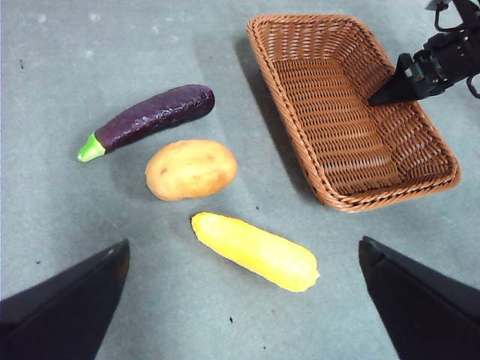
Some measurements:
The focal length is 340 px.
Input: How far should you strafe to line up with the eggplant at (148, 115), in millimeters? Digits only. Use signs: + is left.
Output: 108
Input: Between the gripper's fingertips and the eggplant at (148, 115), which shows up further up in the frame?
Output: the eggplant at (148, 115)
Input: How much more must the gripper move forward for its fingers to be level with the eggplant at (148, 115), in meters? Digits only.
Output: 0.267
